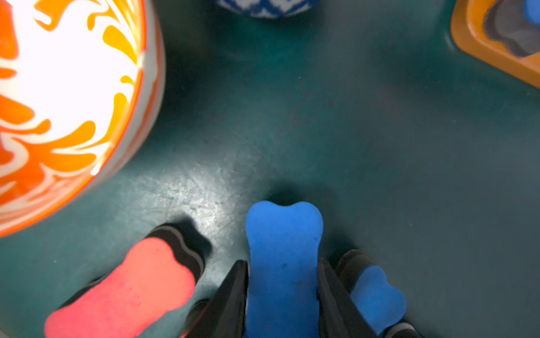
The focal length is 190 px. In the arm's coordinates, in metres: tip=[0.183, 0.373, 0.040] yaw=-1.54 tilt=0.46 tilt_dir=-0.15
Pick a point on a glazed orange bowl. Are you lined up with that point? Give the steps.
Glazed orange bowl: pixel (58, 87)
Going straight down, the gripper lands at: (282, 275)
Offset right in the picture ≈ -0.109 m
Offset up in the picture ≈ 0.085 m
Picture right, in the arm's axes = (cos(yaw), sin(yaw)) = (cos(-1.54), sin(-1.54)) = (0.031, -1.000)
Picture up, in the arm's axes = (-sin(yaw), cos(yaw)) = (1.000, 0.031)
Move = offset right × picture right + offset up × picture up = -0.109 × (0.031, -1.000) + 0.085 × (1.000, 0.031) = (0.082, 0.112) m
Target = tip + move = (0.183, 0.373) + (0.082, 0.112) = (0.265, 0.485) m
Length of the move = √(0.082² + 0.112²) = 0.139 m
Lined up (within 0.02 m)? 0.139 ≥ 0.02, so no
